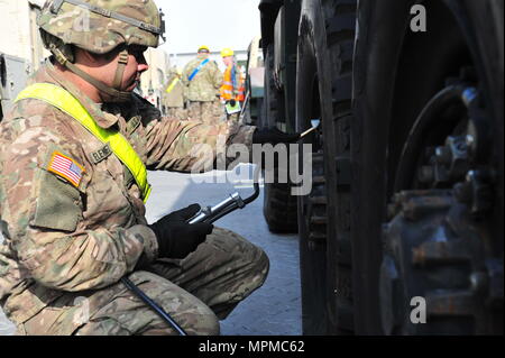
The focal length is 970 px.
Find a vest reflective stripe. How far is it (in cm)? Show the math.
Pixel: (92, 127)
Edge pixels: (36, 83), (150, 186)
Apparent span = sqrt((150 - 36)**2 + (186 - 83)**2) = 154 px
Real span ~ 35.8 cm
Distance from the camera = focal length * real span / apparent span = 970 * 35.8 / 154 = 225.5 cm
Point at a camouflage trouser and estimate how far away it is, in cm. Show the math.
Pixel: (166, 286)
Edge pixels: (18, 333), (267, 264)
Apparent span = sqrt((267 - 18)**2 + (333 - 264)**2) = 258 px
Real span ~ 59.6 cm
Distance from the camera = focal length * real span / apparent span = 970 * 59.6 / 258 = 224.1 cm
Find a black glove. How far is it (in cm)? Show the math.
Pixel: (180, 232)
Edge pixels: (158, 246), (209, 223)
Apparent span = sqrt((209 - 158)**2 + (246 - 223)**2) = 56 px
Real span ~ 12.9 cm
Distance from the camera = focal length * real span / apparent span = 970 * 12.9 / 56 = 223.4 cm
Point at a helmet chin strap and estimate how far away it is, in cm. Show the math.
Pixel: (95, 82)
Edge pixels: (49, 48), (130, 92)
Apparent span = sqrt((130 - 49)**2 + (92 - 48)**2) = 92 px
Real span ~ 21.9 cm
Distance from the camera = focal length * real span / apparent span = 970 * 21.9 / 92 = 230.9 cm
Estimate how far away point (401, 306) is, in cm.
149.8
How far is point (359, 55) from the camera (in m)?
1.74
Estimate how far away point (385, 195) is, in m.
1.69
